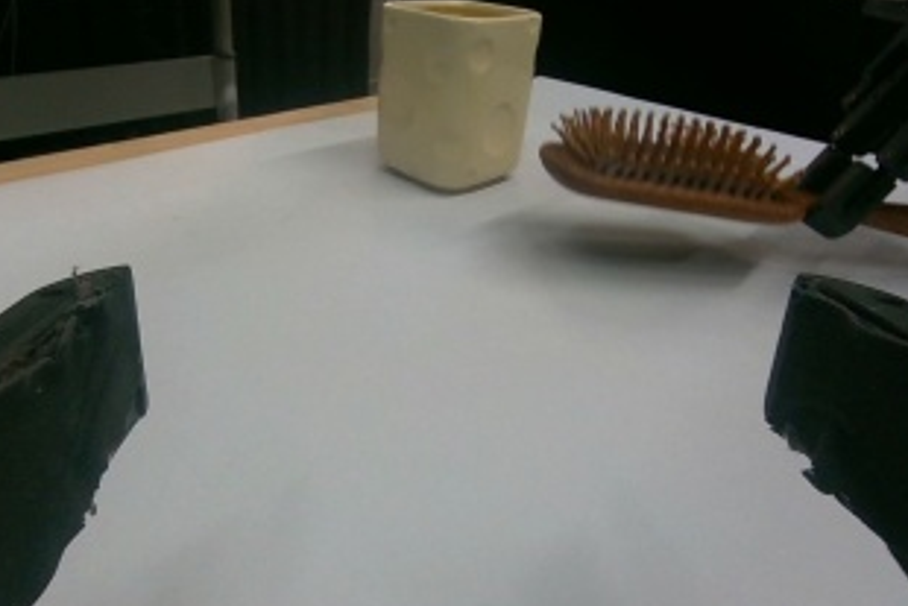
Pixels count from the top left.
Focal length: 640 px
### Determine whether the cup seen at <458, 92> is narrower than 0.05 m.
nope

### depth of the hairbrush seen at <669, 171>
31.2 cm

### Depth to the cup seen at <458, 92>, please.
37.8 cm

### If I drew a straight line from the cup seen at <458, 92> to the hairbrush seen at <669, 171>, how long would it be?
13.1 cm

